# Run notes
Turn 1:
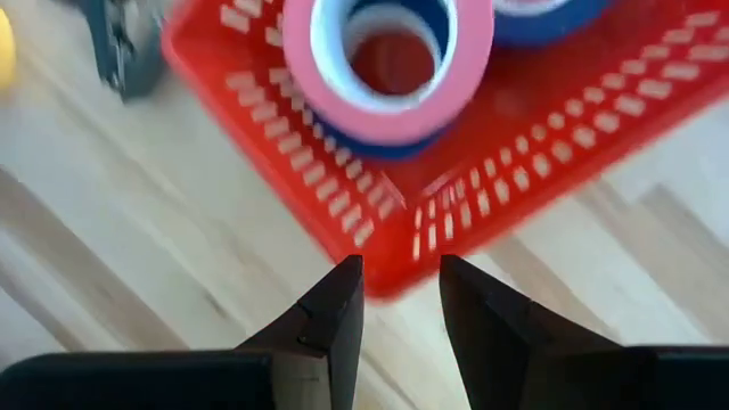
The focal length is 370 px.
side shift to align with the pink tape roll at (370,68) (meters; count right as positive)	-0.010
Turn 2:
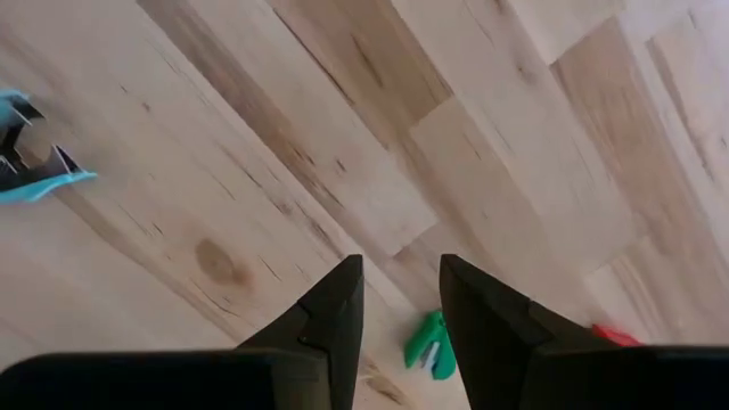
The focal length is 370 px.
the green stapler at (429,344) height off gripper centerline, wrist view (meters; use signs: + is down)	+0.092
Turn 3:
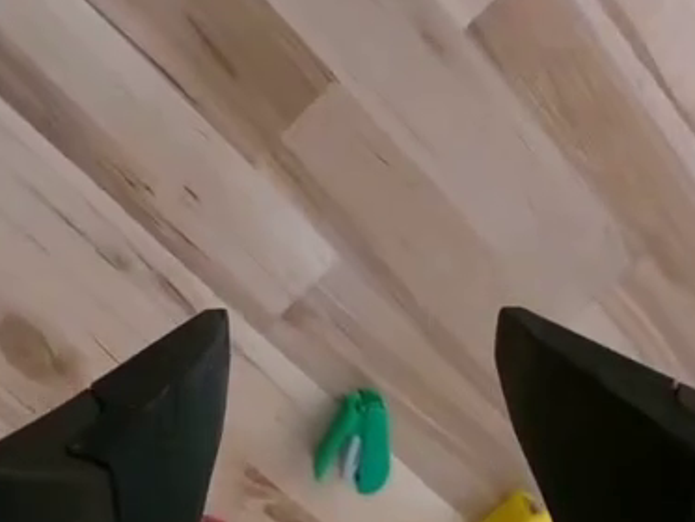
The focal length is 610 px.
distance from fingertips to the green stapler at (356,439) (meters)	0.140
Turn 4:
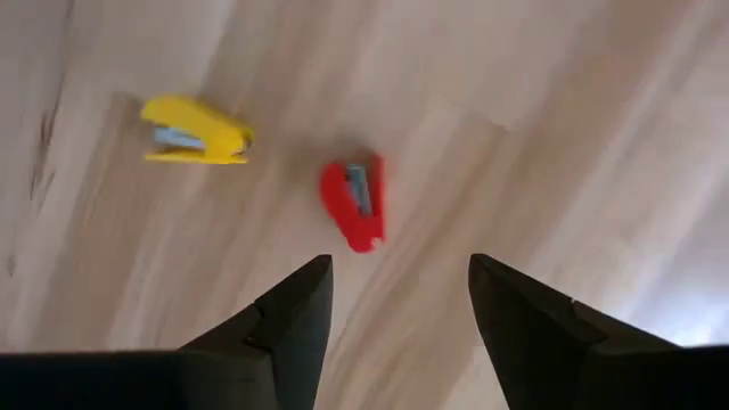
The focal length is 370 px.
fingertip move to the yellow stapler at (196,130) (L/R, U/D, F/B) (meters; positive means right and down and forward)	-0.074, -0.034, +0.041
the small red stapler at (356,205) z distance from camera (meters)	0.146
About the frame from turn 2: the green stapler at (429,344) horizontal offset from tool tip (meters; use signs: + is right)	+0.024
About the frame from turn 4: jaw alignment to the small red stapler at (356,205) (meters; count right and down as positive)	-0.016, -0.005
